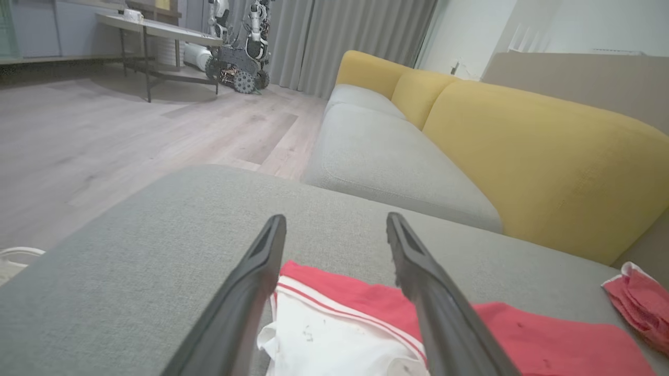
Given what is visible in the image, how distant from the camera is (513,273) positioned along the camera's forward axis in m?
0.407

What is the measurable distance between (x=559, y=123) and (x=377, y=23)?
310.3cm

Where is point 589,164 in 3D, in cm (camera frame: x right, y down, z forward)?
(60.9, -8.4, 58.7)

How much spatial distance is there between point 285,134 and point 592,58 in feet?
5.339

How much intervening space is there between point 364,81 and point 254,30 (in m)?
1.169

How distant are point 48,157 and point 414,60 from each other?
11.734 feet

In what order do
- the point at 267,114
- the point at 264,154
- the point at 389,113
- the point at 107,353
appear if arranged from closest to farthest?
the point at 107,353
the point at 264,154
the point at 389,113
the point at 267,114

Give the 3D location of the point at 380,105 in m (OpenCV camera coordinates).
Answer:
(0.327, -0.676, 1.835)

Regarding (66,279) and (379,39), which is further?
(379,39)

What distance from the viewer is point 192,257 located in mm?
276

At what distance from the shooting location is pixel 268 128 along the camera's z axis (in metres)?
1.847

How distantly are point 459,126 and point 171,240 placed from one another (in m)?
1.235

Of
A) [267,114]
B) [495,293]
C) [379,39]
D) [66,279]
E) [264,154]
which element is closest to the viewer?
[66,279]

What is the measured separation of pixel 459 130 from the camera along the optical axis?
1.178 meters

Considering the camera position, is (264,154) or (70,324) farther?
(264,154)

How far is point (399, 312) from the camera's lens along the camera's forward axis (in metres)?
0.255

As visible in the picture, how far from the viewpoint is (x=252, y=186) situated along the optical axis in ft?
1.435

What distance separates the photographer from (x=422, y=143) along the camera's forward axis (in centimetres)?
111.6

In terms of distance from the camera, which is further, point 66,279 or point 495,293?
point 495,293

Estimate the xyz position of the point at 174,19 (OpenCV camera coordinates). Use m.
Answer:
(-1.506, -1.707, 2.327)

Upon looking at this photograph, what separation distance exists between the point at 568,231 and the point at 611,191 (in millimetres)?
132

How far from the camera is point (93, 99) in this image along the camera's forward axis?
1.456 metres

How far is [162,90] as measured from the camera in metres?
1.925
